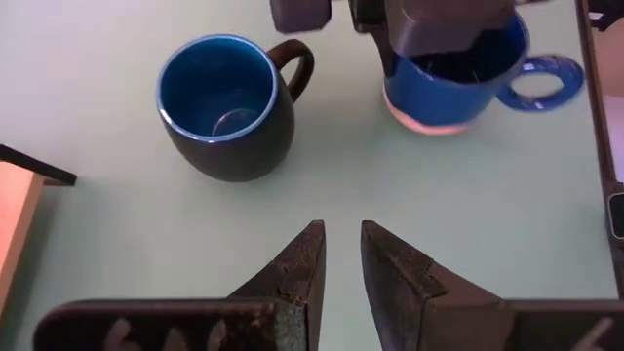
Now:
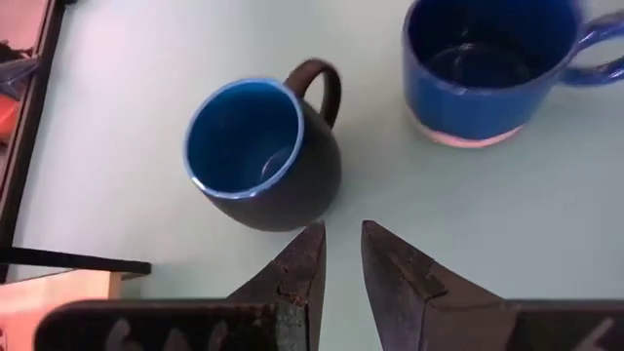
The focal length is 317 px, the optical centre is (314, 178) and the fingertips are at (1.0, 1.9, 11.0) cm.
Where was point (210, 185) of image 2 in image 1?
[174, 120]
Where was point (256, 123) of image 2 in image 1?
[229, 77]
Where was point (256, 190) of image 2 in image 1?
[217, 139]
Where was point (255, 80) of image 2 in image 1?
[243, 40]
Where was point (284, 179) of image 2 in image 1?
[245, 136]
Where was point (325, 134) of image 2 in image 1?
[288, 105]
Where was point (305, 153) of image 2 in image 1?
[270, 119]
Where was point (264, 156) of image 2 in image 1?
[225, 108]
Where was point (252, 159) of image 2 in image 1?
[212, 107]
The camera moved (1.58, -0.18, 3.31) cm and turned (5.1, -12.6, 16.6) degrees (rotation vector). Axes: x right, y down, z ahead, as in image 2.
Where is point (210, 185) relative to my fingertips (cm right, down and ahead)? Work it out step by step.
Same point in image 1: (174, 120)
Lens distortion: small
With the camera's turn undone = (174, 120) rotated by (-5.1, 12.6, -16.6) degrees = (245, 181)
Disparity in x = 245 − 210 = 35 px
Pixels from centre = 245 − 314 = -69 px
Depth = (focal length × move right − pixels from centre × move ahead) ÷ disparity = (317 × 1.58 − (-69) × 3.31) ÷ 35 = (500.86 − (-228.39)) ÷ 35 = 729.25 ÷ 35 = 20.8 cm
Right of the camera = (x − centre x) × depth ÷ focal length = (210 − 314) × 20.8 ÷ 317 = -6.8 cm
Down from the camera = (y − centre y) × depth ÷ focal length = (185 − 178) × 20.8 ÷ 317 = 0.5 cm
From the fingertips = (right, down, depth) − fingertips = (-6.8, 0.5, 20.8) − (1.0, 1.9, 11.0) = (-7.8, -1.4, 9.8) cm
Between the fingers? no
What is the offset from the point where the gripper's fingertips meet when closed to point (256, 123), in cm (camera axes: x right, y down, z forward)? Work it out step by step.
Same point in image 1: (229, 77)
Lens distortion: small
With the camera's turn undone = (229, 77) rotated by (-5.1, 12.6, -16.6) degrees = (281, 127)
Disparity in x = 281 − 256 = 25 px
Pixels from centre = 281 − 314 = -33 px
Depth = (focal length × move right − pixels from centre × move ahead) ÷ disparity = (317 × 1.58 − (-33) × 3.31) ÷ 25 = (500.86 − (-109.23)) ÷ 25 = 610.09 ÷ 25 = 24.4 cm
Right of the camera = (x − centre x) × depth ÷ focal length = (256 − 314) × 24.4 ÷ 317 = -4.5 cm
Down from the camera = (y − centre y) × depth ÷ focal length = (123 − 178) × 24.4 ÷ 317 = -4.2 cm
From the fingertips = (right, down, depth) − fingertips = (-4.5, -4.2, 24.4) − (1.0, 1.9, 11.0) = (-5.5, -6.1, 13.4) cm
Between the fingers? no
